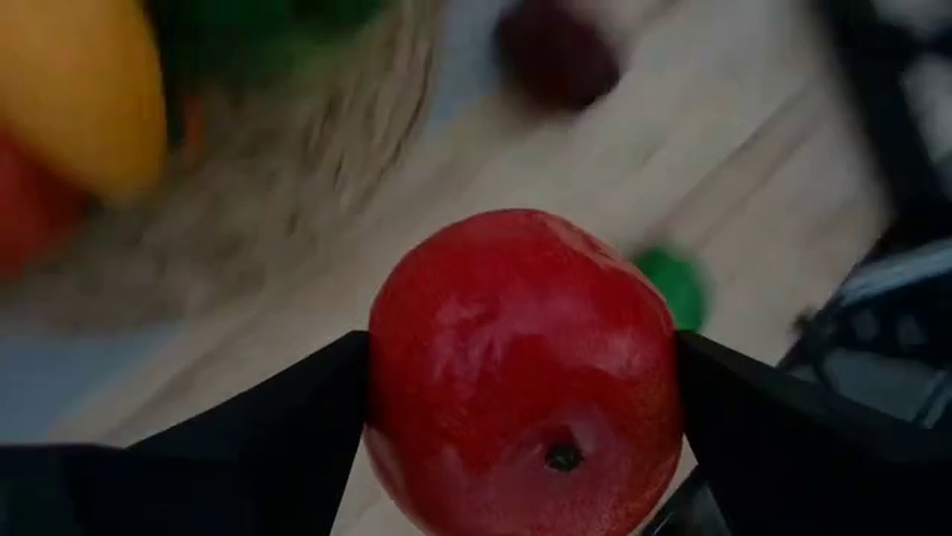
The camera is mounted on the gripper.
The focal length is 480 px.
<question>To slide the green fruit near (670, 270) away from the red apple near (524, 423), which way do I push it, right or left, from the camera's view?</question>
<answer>Right</answer>
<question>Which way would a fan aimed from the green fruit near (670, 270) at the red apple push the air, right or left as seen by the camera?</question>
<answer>Left</answer>
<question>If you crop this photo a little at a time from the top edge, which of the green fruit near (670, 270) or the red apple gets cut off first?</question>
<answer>The green fruit</answer>
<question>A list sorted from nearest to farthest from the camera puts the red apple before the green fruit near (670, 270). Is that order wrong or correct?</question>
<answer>Correct</answer>
